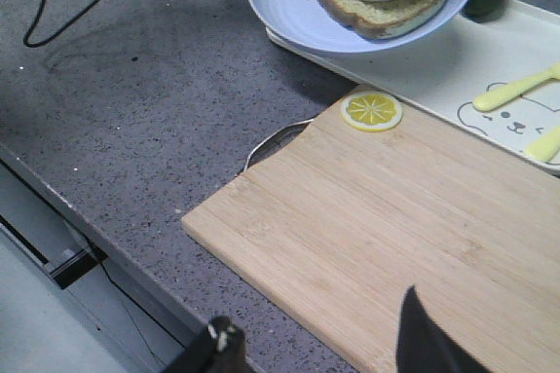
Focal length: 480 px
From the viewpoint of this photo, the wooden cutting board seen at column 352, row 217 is thirty-eight centimetres away.
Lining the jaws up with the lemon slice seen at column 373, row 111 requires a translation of six centimetres right and zero centimetres up.
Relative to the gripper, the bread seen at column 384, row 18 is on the right.
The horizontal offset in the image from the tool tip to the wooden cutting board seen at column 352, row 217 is three centimetres right.
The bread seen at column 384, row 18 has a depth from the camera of forty-eight centimetres.
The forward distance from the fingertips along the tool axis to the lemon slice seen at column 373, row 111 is thirty-six centimetres.
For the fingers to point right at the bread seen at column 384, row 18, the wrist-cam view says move up.
